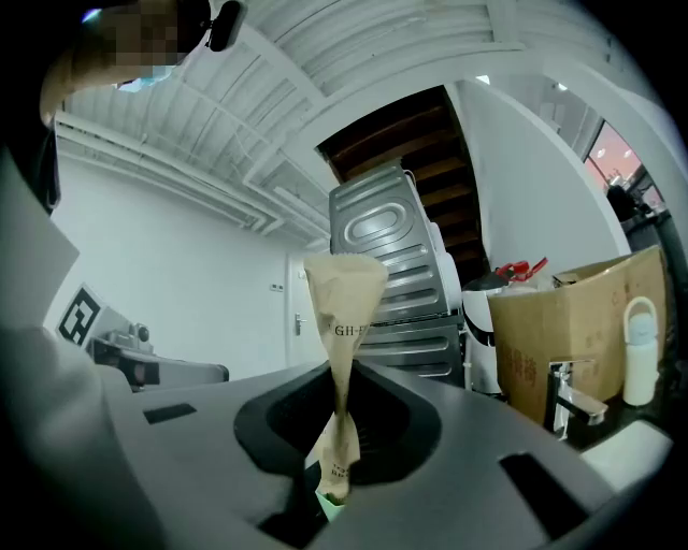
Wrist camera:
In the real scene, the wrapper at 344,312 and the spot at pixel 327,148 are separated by 1.83 m, point to point.
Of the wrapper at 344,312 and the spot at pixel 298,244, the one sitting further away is the spot at pixel 298,244.
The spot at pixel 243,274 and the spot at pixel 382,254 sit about 1.75 m from each other.
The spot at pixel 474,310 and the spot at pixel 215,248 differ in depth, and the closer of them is the spot at pixel 474,310.
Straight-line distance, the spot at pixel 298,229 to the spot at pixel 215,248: 1.26 m.
